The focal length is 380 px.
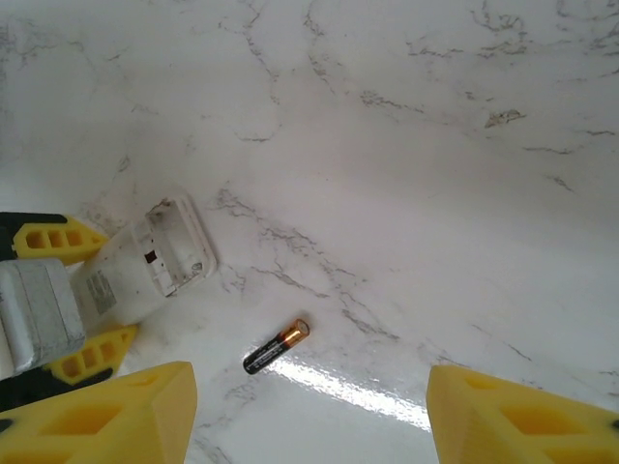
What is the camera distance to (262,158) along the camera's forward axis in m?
0.204

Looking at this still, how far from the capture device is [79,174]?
0.893ft

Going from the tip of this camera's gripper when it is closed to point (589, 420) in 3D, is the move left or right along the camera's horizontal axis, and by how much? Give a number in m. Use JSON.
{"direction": "right", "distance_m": 0.046}

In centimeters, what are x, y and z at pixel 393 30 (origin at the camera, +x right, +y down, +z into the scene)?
(3.8, -9.3, 17.1)

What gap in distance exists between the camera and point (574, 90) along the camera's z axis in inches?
5.64

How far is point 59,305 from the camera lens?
15.8 centimetres

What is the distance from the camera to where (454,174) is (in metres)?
0.163

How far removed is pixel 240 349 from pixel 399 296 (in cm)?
9.8

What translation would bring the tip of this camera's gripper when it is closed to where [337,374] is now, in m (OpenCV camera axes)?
(0.013, 0.035, 0.099)

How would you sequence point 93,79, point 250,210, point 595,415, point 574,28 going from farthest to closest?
point 93,79 > point 250,210 > point 574,28 > point 595,415

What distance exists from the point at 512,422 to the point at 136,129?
0.253m

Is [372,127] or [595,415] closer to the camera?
[595,415]

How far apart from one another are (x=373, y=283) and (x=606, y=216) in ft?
0.312

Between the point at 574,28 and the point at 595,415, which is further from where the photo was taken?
the point at 574,28

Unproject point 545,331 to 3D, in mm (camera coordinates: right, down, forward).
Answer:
(95, 38, 151)

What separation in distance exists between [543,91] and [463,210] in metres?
0.054

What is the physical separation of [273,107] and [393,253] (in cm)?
9.8

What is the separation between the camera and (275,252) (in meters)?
0.204

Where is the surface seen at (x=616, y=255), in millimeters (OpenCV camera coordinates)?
(114, 8, 140)

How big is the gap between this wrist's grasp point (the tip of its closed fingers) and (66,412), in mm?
51

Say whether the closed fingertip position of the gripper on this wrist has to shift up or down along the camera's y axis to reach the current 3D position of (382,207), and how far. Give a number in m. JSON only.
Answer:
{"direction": "up", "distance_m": 0.049}

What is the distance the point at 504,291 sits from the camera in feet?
0.516

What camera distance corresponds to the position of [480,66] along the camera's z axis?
15.7 centimetres

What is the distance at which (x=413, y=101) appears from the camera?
6.65 inches

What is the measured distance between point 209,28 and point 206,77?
0.090ft

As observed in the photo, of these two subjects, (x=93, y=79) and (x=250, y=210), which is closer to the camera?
(x=250, y=210)

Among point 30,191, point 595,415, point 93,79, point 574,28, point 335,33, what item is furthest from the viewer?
point 30,191
